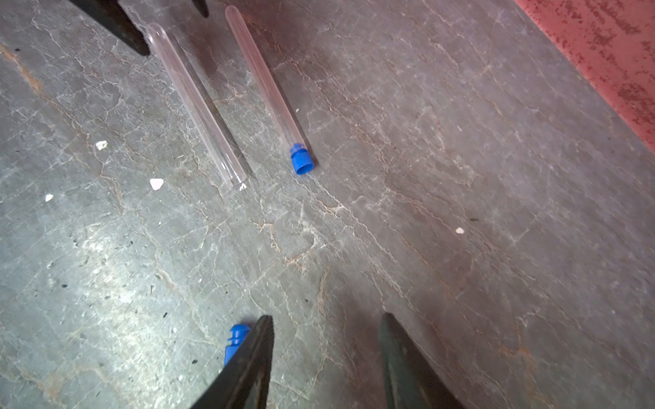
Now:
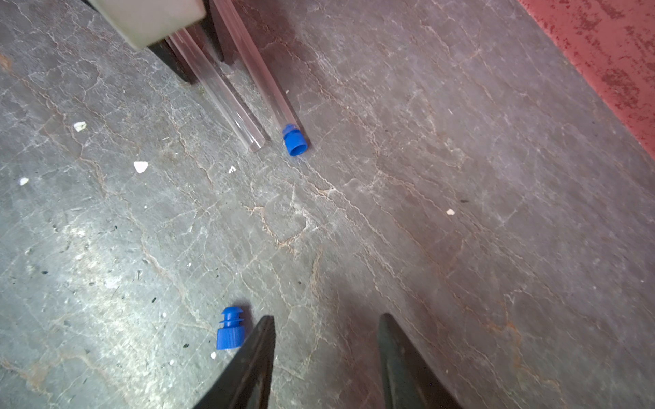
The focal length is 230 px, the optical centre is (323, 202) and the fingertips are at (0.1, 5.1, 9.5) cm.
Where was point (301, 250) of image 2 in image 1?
[309, 267]
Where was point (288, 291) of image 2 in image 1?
[295, 309]
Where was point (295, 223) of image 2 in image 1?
[303, 240]
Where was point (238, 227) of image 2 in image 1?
[248, 243]
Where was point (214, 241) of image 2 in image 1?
[224, 257]
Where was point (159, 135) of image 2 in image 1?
[175, 153]
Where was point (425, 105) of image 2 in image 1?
[434, 122]
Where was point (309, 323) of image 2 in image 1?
[316, 342]
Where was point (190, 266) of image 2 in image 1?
[201, 281]
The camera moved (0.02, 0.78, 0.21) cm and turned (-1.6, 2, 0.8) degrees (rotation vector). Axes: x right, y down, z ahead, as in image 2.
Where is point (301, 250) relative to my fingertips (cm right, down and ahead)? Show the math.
In image 1: (309, 267)
Lens distortion: small, but non-square pixels can throw off triangulation
Depth by eye ≈ 16.6 cm
Right of the camera ≈ -1.6 cm
Down from the camera ≈ 3.2 cm
From the fingertips = (right, down, depth) − fingertips = (-1.6, 3.2, 16.6) − (0.1, 5.1, 9.5) = (-1.7, -1.9, 7.1) cm
Would the fingertips close on that exact spot? no
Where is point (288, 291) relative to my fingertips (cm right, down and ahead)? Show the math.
In image 1: (295, 309)
Lens distortion: small, but non-square pixels can throw off triangulation
Depth by eye ≈ 15.7 cm
Right of the camera ≈ -2.4 cm
Down from the camera ≈ 5.7 cm
From the fingertips = (right, down, depth) − fingertips = (-2.4, 5.7, 15.7) − (0.1, 5.1, 9.5) = (-2.5, 0.6, 6.2) cm
Would the fingertips close on that exact spot? no
